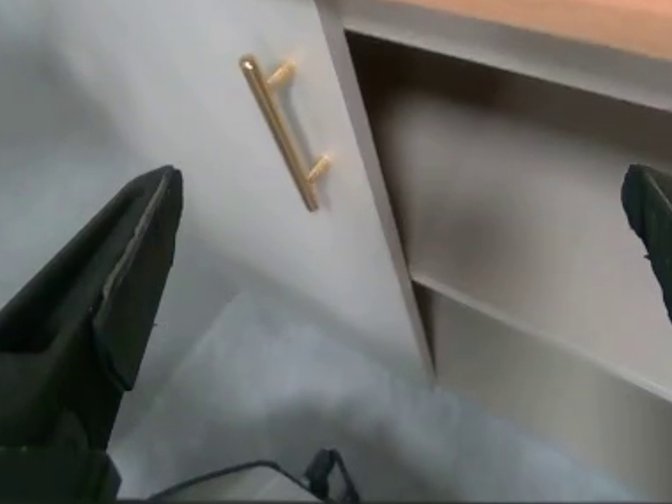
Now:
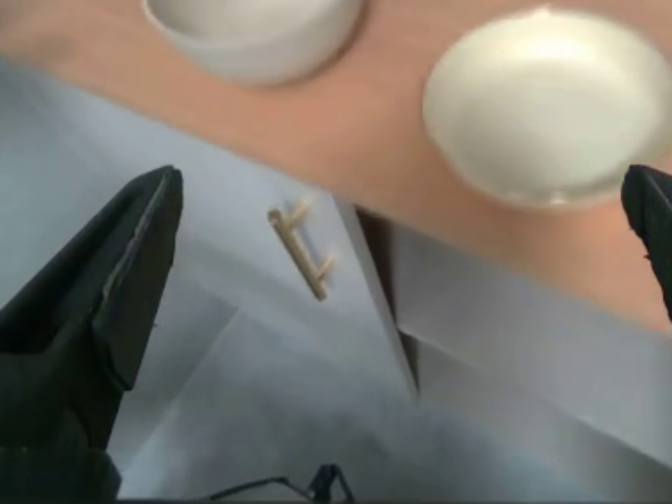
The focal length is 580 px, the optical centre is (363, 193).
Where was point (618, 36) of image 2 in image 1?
out of view
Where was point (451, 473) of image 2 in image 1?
[469, 475]
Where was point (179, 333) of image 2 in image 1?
[175, 313]
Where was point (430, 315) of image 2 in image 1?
[446, 261]
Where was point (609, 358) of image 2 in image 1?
[659, 306]
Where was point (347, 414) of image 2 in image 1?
[354, 408]
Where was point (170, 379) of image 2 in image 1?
[164, 365]
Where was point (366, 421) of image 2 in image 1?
[375, 416]
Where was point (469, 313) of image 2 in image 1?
[492, 259]
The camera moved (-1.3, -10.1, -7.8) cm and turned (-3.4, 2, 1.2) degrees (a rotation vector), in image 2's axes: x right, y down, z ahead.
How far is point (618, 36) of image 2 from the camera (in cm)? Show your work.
Match in image 1: out of view, so can't triangulate
Estimated depth ≈ 33.9 cm
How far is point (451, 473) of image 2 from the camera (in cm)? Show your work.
Match in image 1: (469, 475)
Lens distortion: small
Without the rotation = (469, 475) rotated by (3.4, -2, -1.2) degrees = (451, 430)
Shift in y = 430 - 473 = -43 px
Pixels from centre = 430 - 193 = 237 px
Depth = (focal length × move down - pixels from centre × move ahead) / shift = (580 × (-10.1) - 237 × (-7.8)) / (-43) = (-5858 - (-1848.6)) / (-43) = -4009.4 / (-43) = 93.2 cm
